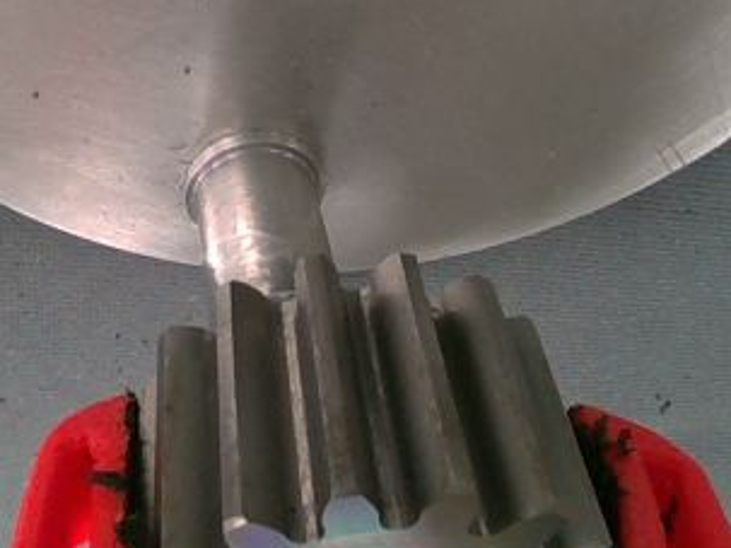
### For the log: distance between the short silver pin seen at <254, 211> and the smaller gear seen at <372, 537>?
approx 4.1 centimeters

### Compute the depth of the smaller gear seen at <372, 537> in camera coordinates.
I'd estimate 7.7 centimeters.

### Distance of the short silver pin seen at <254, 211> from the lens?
10.4 centimeters, roughly.

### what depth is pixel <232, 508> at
Close to 7.3 centimeters.

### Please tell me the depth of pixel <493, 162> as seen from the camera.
It's roughly 11.9 centimeters from the lens.

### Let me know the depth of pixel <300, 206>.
Around 10.7 centimeters.

